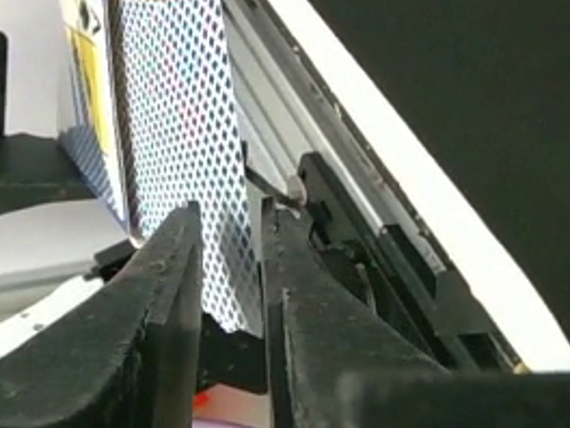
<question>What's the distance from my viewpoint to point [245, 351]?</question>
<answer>437 millimeters</answer>
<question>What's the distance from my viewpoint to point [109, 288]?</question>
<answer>107 millimeters</answer>
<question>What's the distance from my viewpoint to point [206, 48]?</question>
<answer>166 millimeters</answer>
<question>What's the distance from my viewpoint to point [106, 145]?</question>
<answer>244 millimeters</answer>
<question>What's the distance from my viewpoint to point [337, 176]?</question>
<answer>530 millimeters</answer>
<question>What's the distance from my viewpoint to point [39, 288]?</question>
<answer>772 millimeters</answer>
